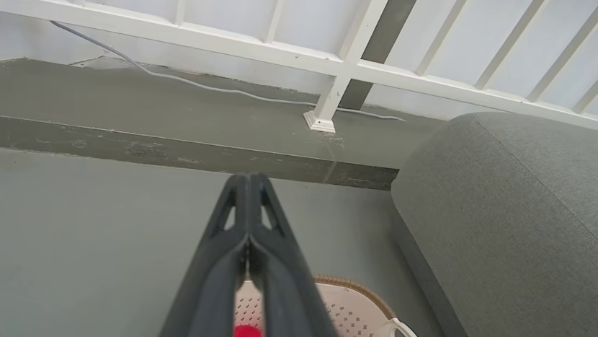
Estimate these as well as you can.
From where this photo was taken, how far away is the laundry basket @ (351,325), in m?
0.506
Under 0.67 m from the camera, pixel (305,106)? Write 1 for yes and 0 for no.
0
